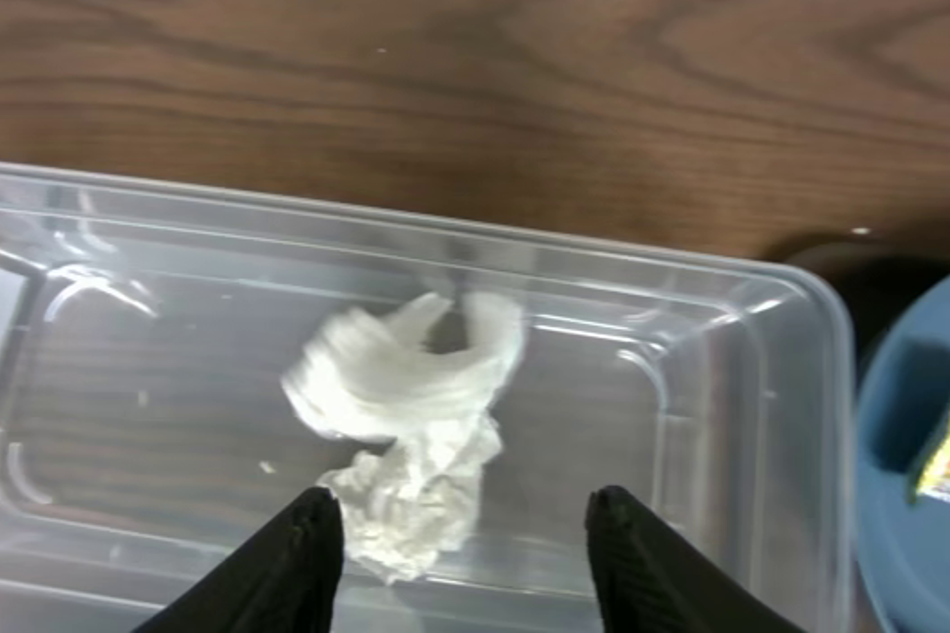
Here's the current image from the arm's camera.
**From the wrist camera view, how far is the blue plate at (x=945, y=554) from the fingertips?
Options: 49.9 centimetres | 169.7 centimetres | 27.1 centimetres | 92.0 centimetres**
27.1 centimetres

